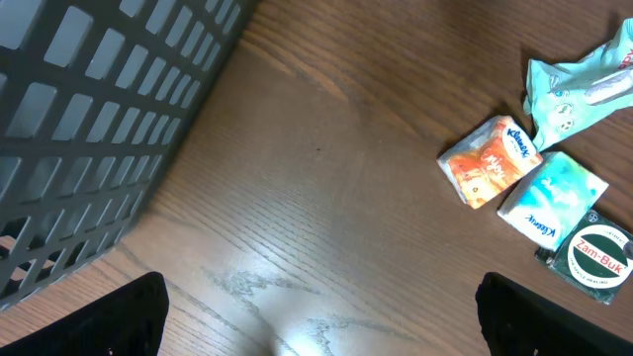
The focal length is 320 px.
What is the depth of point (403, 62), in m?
0.308
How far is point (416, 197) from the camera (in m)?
0.311
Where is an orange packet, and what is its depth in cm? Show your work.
Position in the image: (493, 157)
Opposite edges: (453, 185), (526, 134)
Apparent span = sqrt((526 - 453)**2 + (185 - 134)**2) = 89 px
Physical span ~ 7.5 cm
Depth = focal length * physical span / apparent span = 320 * 7.5 / 89 = 27.0 cm
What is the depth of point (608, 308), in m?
0.302
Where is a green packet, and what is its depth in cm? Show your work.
Position in the image: (591, 260)
Opposite edges: (570, 282), (610, 221)
Apparent span = sqrt((610 - 570)**2 + (282 - 221)**2) = 73 px
Physical span ~ 6.2 cm
Depth = focal length * physical span / apparent span = 320 * 6.2 / 73 = 27.2 cm
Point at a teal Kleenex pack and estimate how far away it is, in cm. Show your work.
Position in the image: (552, 198)
Opposite edges: (524, 234), (579, 165)
Apparent span = sqrt((579 - 524)**2 + (234 - 165)**2) = 88 px
Physical span ~ 7.4 cm
Depth = focal length * physical span / apparent span = 320 * 7.4 / 88 = 26.9 cm
